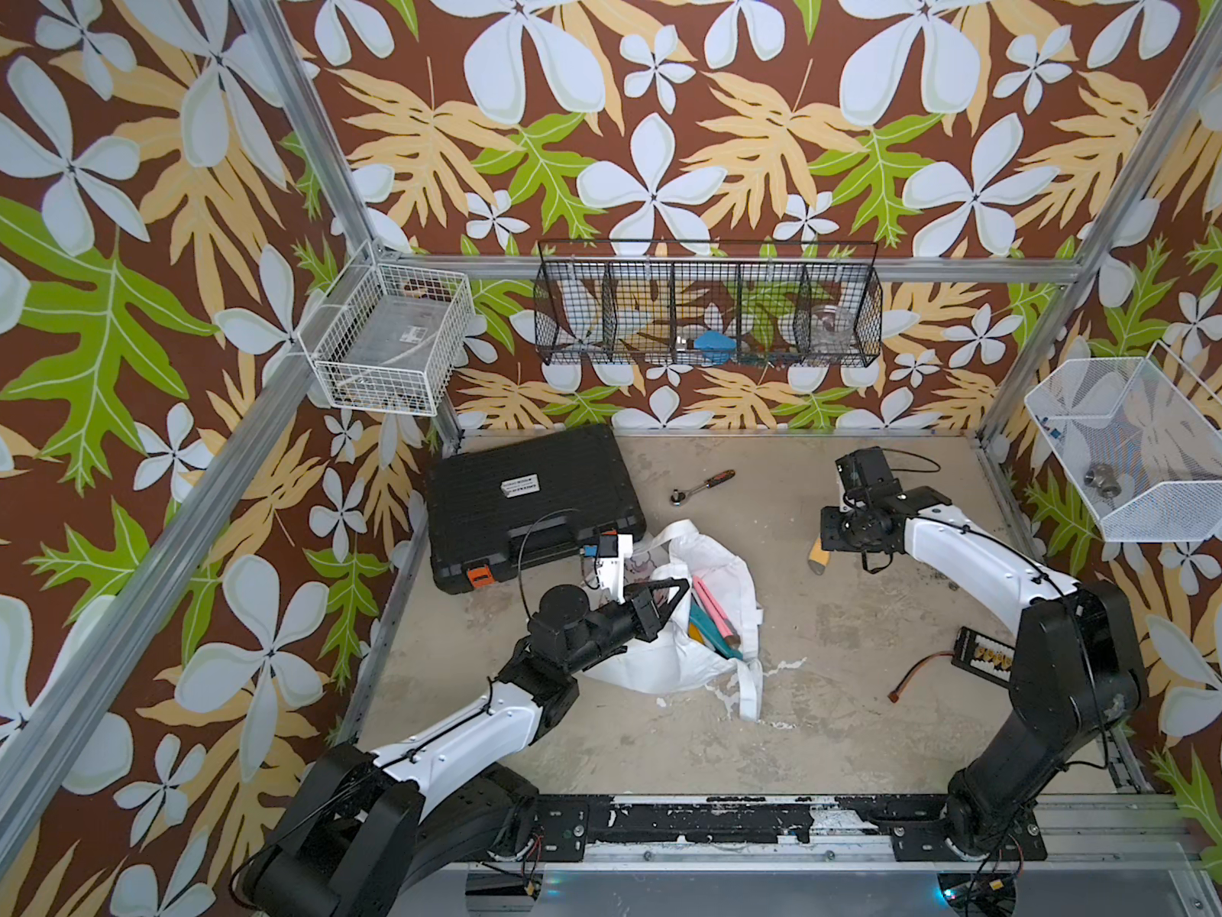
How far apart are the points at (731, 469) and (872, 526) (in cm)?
50.3
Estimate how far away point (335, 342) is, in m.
0.806
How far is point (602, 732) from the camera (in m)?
0.844
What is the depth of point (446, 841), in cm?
54.1
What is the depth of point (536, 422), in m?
1.259
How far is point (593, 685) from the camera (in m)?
0.877
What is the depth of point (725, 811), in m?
0.780
